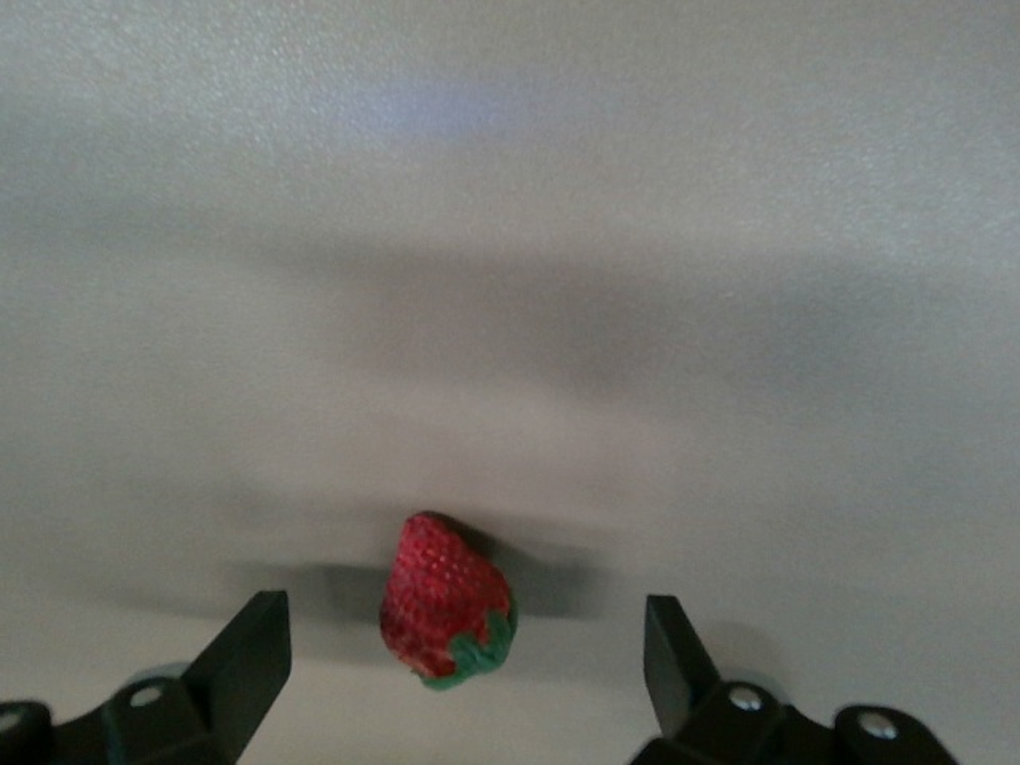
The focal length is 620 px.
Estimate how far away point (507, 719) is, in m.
0.17
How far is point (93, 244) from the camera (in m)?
0.13
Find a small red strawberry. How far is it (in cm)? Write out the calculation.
Pixel: (448, 614)
Endpoints: (394, 563), (500, 663)
Span in the image = sqrt((500 - 394)**2 + (663 - 563)**2) = 146 px
Real span ~ 3.4 cm
Distance = focal length * real span / span in the image = 620 * 3.4 / 146 = 14.4 cm
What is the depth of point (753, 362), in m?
0.14
